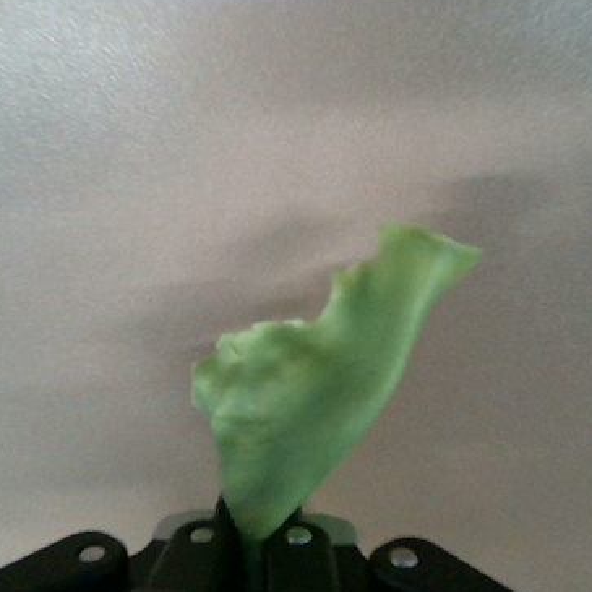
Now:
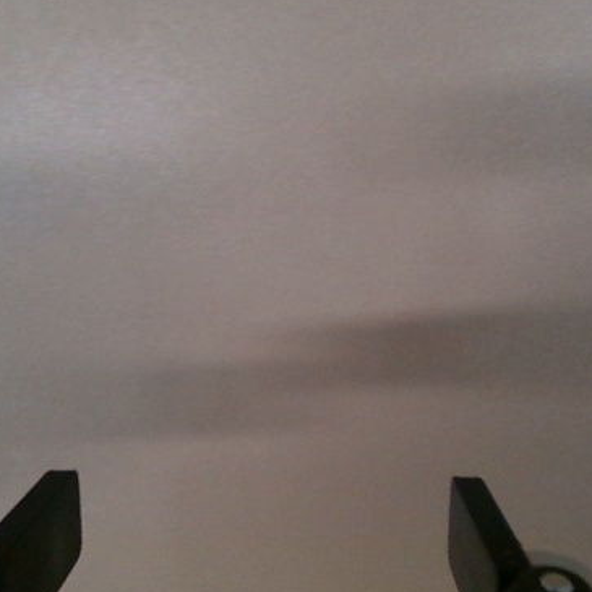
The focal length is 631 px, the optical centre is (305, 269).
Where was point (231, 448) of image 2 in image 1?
[350, 496]
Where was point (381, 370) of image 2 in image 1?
[569, 383]
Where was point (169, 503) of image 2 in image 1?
hidden
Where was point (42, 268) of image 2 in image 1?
[64, 266]
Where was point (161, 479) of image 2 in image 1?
hidden
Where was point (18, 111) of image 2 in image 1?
[7, 16]
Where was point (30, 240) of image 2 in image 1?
[40, 225]
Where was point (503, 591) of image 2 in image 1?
on the gripper
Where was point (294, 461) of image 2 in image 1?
[438, 507]
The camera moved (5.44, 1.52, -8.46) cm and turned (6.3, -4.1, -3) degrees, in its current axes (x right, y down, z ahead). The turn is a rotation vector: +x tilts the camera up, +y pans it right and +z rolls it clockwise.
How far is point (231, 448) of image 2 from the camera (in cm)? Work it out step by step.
Same point in image 1: (350, 496)
Lens distortion: small
Corrected for the turn = (350, 496) rotated by (-6.3, 4.1, 3) degrees = (384, 583)
Disparity in x = 384 − 231 = 153 px
Pixels from centre = 384 − 305 = 79 px
Depth = (focal length × move right − pixels from centre × move ahead) / disparity = (631 × 5.44 − 79 × (-8.46)) / 153 = (3432.64 − (-668.34)) / 153 = 4100.98 / 153 = 26.8 cm
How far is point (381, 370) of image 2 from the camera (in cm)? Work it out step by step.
Same point in image 1: (569, 383)
Lens distortion: small
Corrected for the turn = (569, 383) rotated by (-6.3, 4.1, 3) degrees = (624, 478)
Disparity in x = 624 − 381 = 243 px
Pixels from centre = 624 − 305 = 319 px
Depth = (focal length × move right − pixels from centre × move ahead) / disparity = (631 × 5.44 − 319 × (-8.46)) / 243 = (3432.64 − (-2698.74)) / 243 = 6131.38 / 243 = 25.2 cm
